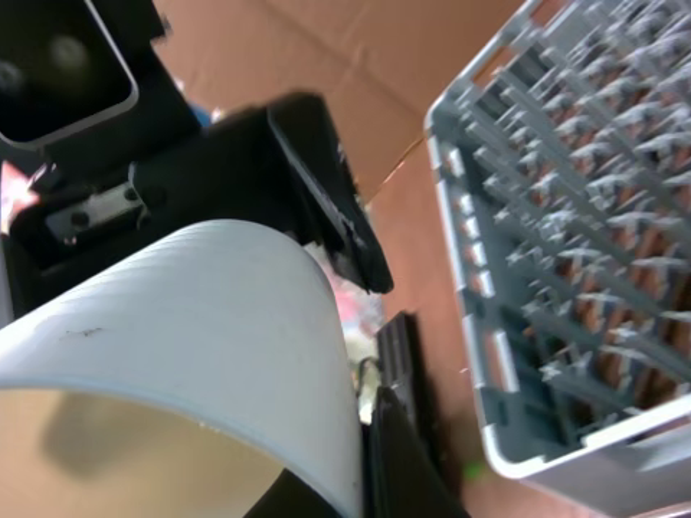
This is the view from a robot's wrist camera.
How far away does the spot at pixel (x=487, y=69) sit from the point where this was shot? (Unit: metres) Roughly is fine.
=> about 0.60m
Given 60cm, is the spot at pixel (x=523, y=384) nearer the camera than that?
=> yes
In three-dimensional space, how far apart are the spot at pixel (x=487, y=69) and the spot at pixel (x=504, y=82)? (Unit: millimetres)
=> about 43mm
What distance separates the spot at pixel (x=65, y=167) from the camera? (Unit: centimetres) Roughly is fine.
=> about 17cm
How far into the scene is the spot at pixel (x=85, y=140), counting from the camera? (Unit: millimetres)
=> about 164mm
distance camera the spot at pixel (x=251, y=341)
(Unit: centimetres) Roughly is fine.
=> about 7cm
